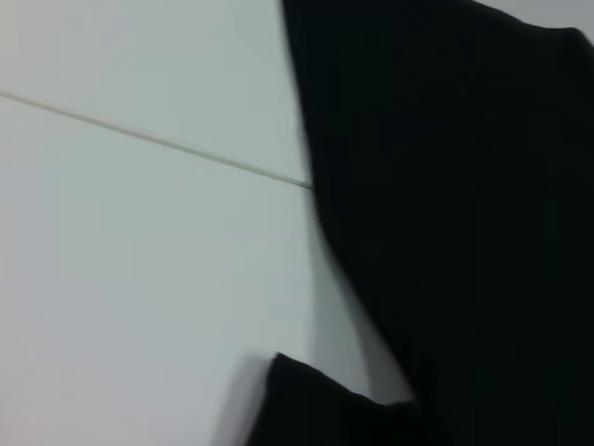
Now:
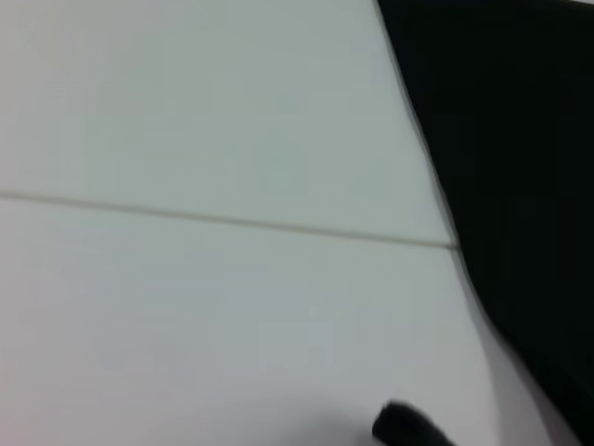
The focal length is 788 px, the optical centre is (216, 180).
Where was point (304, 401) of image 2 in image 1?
[140, 300]
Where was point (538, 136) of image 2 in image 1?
[400, 104]
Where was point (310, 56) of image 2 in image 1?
out of view
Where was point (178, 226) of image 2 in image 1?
[41, 119]
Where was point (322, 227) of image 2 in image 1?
[186, 147]
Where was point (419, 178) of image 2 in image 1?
[286, 120]
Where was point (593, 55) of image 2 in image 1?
[460, 43]
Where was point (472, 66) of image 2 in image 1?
[352, 30]
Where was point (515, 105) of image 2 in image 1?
[384, 72]
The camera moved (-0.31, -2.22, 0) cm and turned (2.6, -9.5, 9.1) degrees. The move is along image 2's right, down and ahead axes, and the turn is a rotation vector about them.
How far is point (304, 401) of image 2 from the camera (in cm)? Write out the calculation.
Same point in image 1: (140, 300)
Lens distortion: small
Corrected for the turn = (140, 300) rotated by (-2.6, 9.5, -9.1) degrees = (293, 337)
Parallax in y = 337 - 401 = -64 px
Pixels from centre = 337 - 180 = 157 px
Depth = (focal length * move down - pixels from centre * move ahead) / parallax = (788 * (-2.22) - 157 * 0) / (-64) = (-1749.36 - 0) / (-64) = -1749.36 / (-64) = 27.3 cm
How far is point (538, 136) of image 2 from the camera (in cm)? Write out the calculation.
Same point in image 1: (400, 104)
Lens distortion: small
Corrected for the turn = (400, 104) rotated by (-2.6, 9.5, -9.1) degrees = (530, 97)
Parallax in y = 97 - 136 = -39 px
Pixels from centre = 97 - 180 = -83 px
Depth = (focal length * move down - pixels from centre * move ahead) / parallax = (788 * (-2.22) - (-83) * 0) / (-39) = (-1749.36 - 0) / (-39) = -1749.36 / (-39) = 44.9 cm
